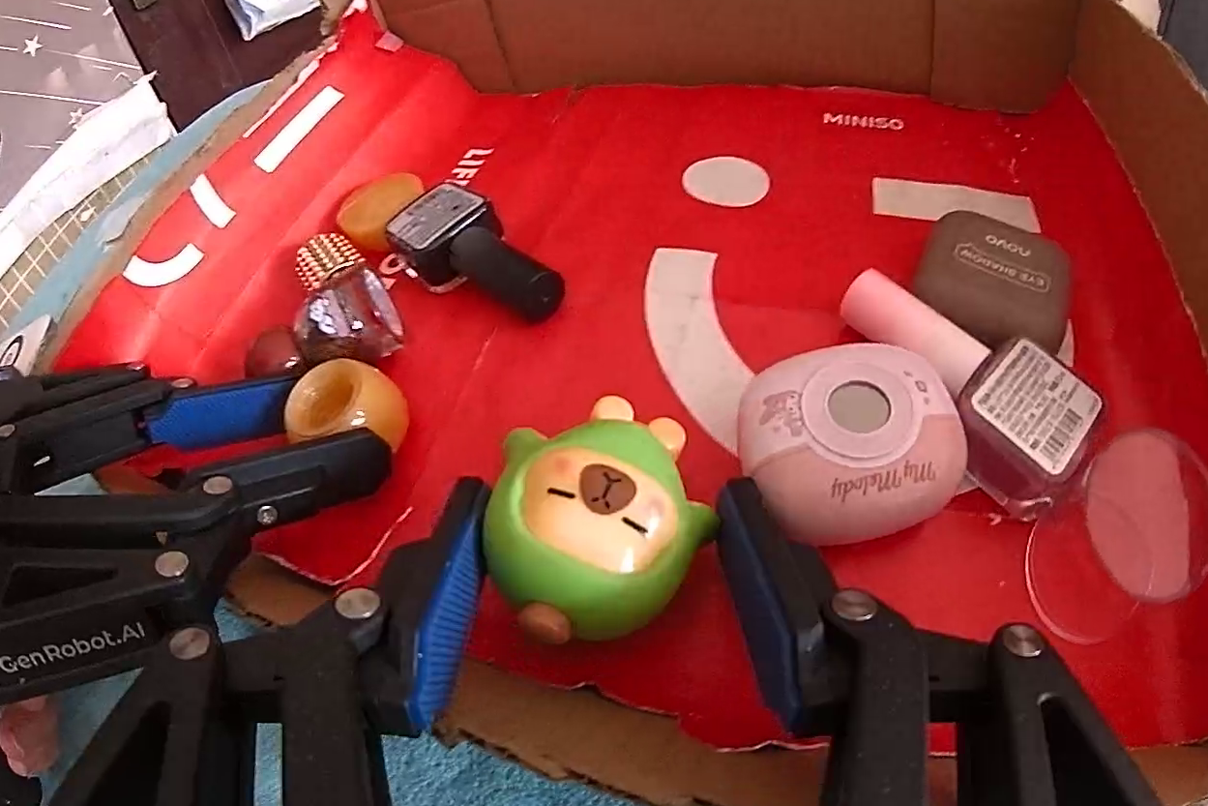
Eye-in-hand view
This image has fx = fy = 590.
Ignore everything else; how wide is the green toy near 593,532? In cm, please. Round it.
roughly 4 centimeters
